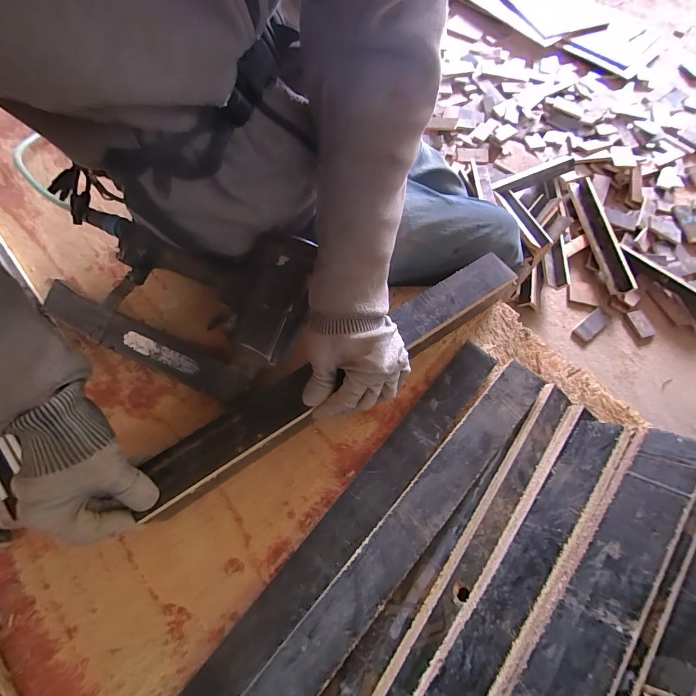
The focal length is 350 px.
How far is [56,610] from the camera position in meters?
0.364

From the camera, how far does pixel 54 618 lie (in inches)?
14.33

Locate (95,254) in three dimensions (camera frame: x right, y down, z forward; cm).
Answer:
(-38.4, -14.3, 53.7)

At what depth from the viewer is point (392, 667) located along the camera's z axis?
329 mm

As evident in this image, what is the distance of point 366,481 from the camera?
0.404 meters

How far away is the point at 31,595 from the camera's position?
1.213 ft

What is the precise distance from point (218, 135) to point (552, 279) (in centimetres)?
124.0

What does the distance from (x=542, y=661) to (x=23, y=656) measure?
1.538 feet

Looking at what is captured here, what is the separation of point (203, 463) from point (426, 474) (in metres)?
0.239

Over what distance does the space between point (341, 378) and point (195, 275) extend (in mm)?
230

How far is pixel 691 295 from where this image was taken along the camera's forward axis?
1217 millimetres

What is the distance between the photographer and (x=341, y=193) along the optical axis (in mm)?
320

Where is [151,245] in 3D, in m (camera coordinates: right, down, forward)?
(-0.242, -0.126, 0.433)

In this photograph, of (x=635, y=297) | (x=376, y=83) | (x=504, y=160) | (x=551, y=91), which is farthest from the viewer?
(x=551, y=91)

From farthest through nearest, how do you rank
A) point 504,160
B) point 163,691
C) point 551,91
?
1. point 551,91
2. point 504,160
3. point 163,691

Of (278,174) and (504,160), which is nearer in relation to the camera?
(278,174)

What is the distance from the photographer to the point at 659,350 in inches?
48.86

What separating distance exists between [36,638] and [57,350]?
0.298m

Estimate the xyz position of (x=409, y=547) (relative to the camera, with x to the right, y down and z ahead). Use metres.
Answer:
(0.063, 0.204, 0.368)

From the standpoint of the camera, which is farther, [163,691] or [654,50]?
[654,50]

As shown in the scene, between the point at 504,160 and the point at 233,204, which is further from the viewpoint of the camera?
the point at 504,160

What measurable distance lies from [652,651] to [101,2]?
535mm

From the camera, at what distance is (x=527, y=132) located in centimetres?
152.5
